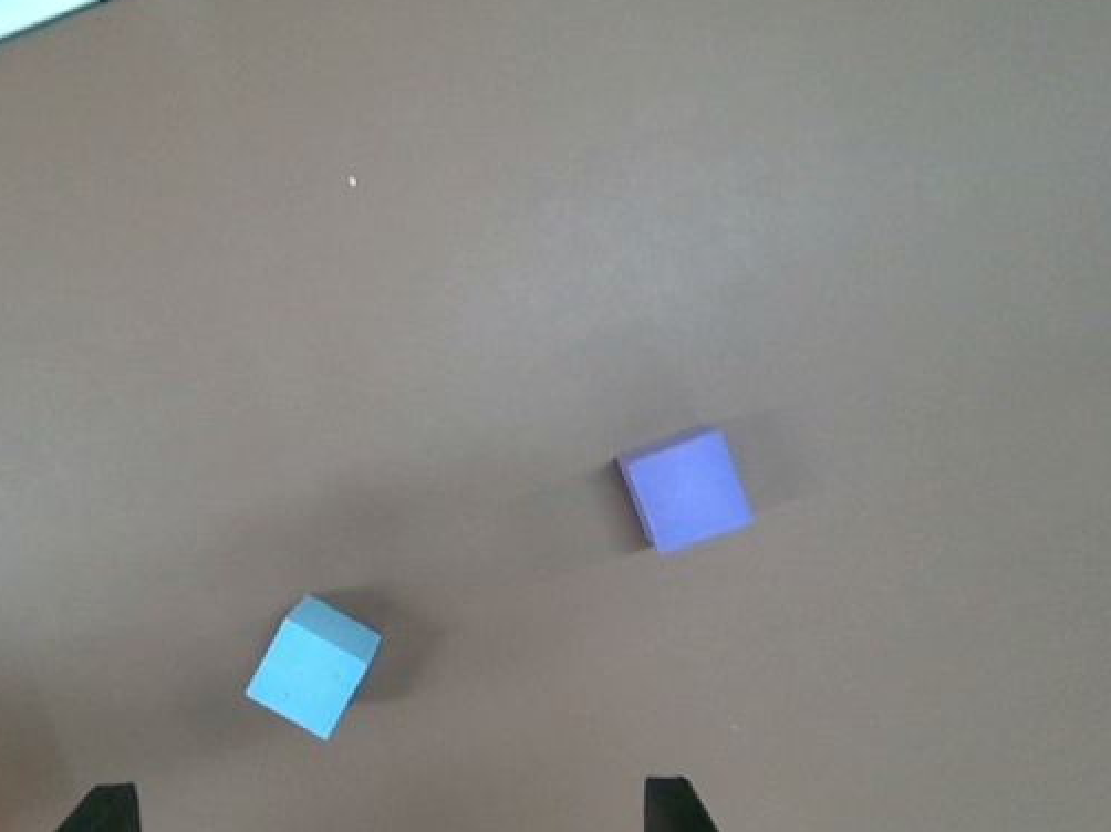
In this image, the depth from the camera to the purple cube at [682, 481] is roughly fifty-one centimetres.
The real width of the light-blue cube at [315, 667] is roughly six centimetres.
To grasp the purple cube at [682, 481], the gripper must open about six centimetres.
